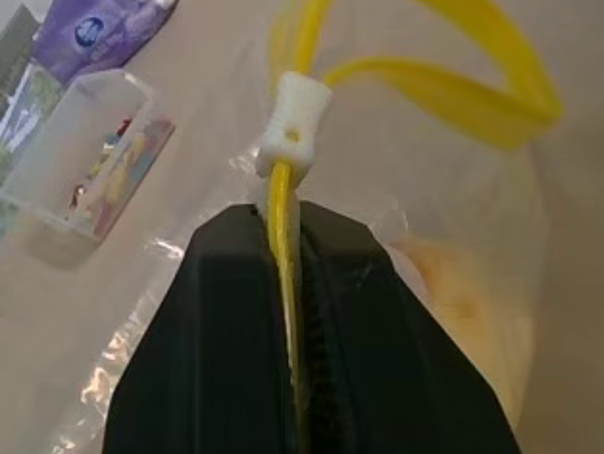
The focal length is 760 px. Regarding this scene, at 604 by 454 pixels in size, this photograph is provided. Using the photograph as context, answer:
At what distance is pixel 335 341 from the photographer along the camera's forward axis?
6.8cm

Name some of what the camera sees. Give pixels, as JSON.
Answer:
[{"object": "orange snack", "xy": [458, 302]}, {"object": "clear plastic bag", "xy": [106, 368]}]

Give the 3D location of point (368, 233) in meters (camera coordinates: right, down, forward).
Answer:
(0.007, 0.001, 0.082)

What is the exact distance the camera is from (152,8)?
52.2 centimetres

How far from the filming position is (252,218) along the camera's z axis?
8.4cm

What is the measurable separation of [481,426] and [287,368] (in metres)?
0.016

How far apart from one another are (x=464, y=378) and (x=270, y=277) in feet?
0.063

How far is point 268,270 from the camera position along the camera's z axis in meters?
0.073

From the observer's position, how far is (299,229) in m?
0.082

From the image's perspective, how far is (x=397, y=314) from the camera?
0.235 ft

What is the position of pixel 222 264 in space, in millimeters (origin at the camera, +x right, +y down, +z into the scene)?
(-8, 4, 72)

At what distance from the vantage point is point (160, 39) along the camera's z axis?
0.520 m

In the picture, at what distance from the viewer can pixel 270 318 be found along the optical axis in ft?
0.222
